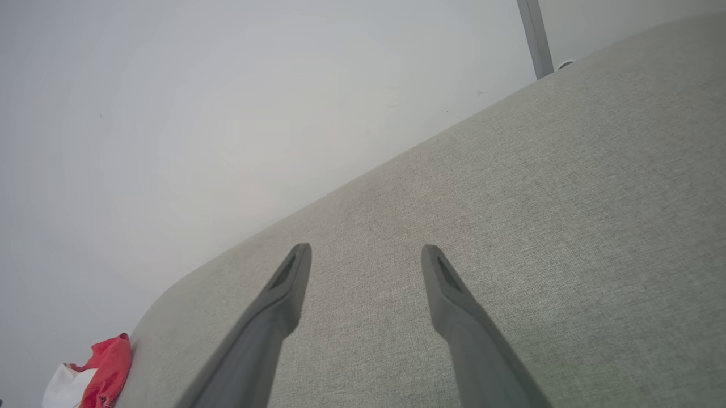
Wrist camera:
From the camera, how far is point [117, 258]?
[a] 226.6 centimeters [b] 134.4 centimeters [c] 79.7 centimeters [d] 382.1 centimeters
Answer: [c]
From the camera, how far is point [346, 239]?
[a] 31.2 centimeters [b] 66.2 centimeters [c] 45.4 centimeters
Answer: [a]
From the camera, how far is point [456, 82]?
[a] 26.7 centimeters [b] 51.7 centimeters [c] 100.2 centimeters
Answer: [b]
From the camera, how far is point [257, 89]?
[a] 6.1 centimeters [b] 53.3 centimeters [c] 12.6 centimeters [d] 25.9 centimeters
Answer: [b]
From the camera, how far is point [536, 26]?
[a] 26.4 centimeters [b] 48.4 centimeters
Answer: [b]
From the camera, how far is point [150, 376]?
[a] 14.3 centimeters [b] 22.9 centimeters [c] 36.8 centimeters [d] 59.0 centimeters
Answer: [c]
